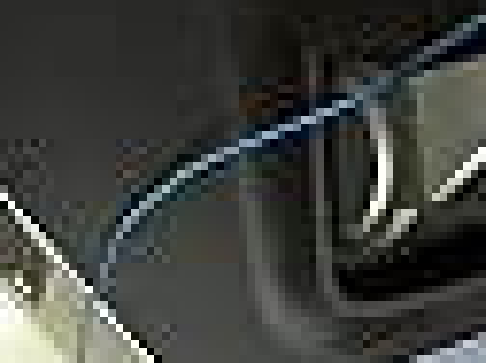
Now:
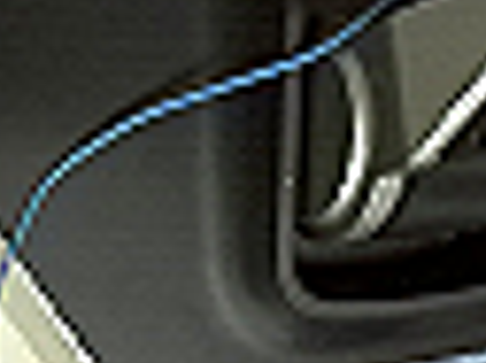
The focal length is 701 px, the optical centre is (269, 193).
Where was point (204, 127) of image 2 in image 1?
[242, 173]
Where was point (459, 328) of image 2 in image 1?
[473, 311]
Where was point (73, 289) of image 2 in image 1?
[151, 321]
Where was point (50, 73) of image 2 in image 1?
[109, 136]
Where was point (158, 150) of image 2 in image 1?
[206, 191]
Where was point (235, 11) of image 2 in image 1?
[256, 64]
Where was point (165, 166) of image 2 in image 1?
[214, 203]
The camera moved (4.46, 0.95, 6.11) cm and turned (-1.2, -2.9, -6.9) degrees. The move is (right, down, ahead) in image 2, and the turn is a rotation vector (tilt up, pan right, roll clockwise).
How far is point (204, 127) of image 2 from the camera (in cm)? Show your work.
Same point in image 1: (242, 173)
Lens distortion: small
Corrected for the turn = (242, 173) rotated by (1.2, 2.9, 6.9) degrees = (281, 157)
Parallax in x = 281 - 204 = 77 px
Pixels from centre = 281 - 269 = 12 px
Depth = (focal length * move right - pixels from centre * move ahead) / parallax = (701 * 4.46 - 12 * 6.11) / 77 = (3126.46 - 73.32) / 77 = 3053.14 / 77 = 39.7 cm
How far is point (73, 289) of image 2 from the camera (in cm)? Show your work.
Same point in image 1: (151, 321)
Lens distortion: small
Corrected for the turn = (151, 321) rotated by (1.2, 2.9, 6.9) degrees = (174, 292)
Parallax in x = 174 - 73 = 101 px
Pixels from centre = 174 - 269 = -95 px
Depth = (focal length * move right - pixels from centre * move ahead) / parallax = (701 * 4.46 - (-95) * 6.11) / 101 = (3126.46 - (-580.45)) / 101 = 3706.91 / 101 = 36.7 cm
